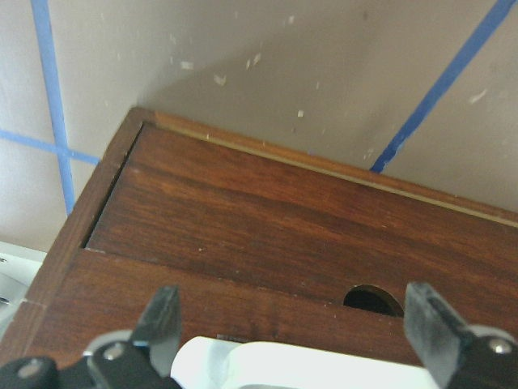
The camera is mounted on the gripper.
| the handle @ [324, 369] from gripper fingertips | 0.047m |
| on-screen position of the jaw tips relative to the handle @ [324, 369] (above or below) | above |
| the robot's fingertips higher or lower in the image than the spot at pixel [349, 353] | higher |
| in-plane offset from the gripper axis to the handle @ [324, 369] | right: 0.015m / down: 0.044m |
